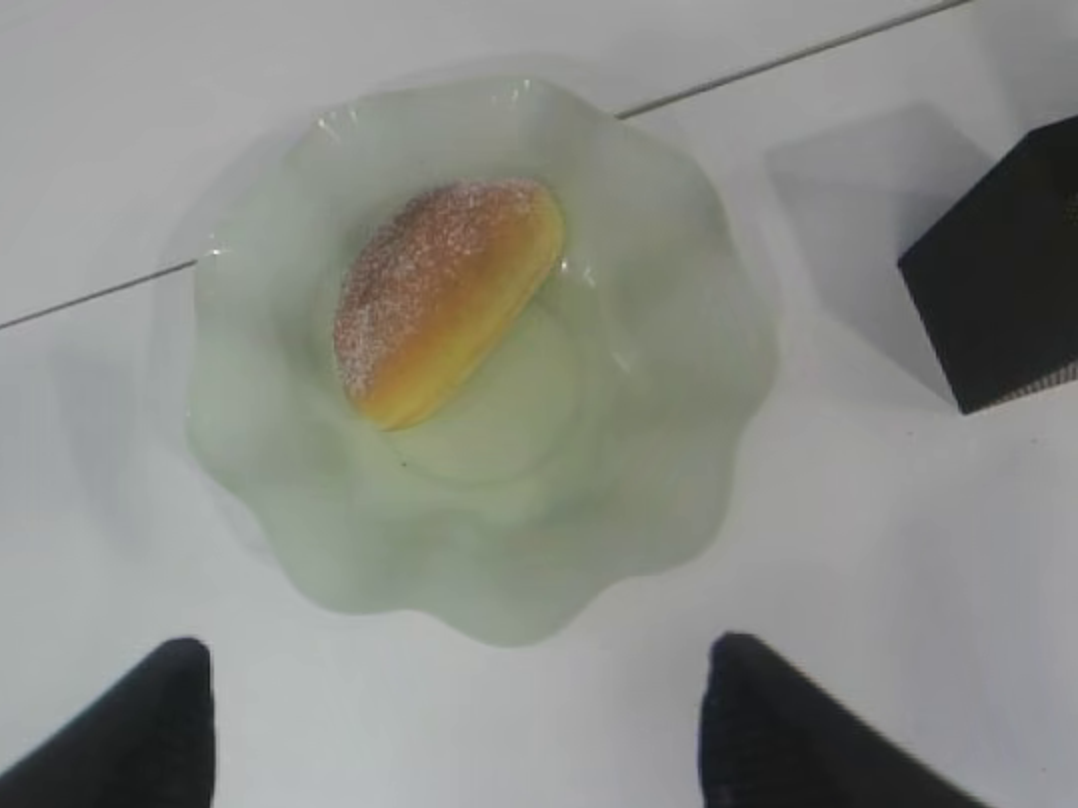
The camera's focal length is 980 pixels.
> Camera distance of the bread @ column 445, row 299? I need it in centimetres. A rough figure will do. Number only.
36
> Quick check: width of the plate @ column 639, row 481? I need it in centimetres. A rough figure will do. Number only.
21
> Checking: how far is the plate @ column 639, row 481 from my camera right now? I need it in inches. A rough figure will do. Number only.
15
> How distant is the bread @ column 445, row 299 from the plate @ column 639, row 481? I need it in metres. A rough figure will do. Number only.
0.11
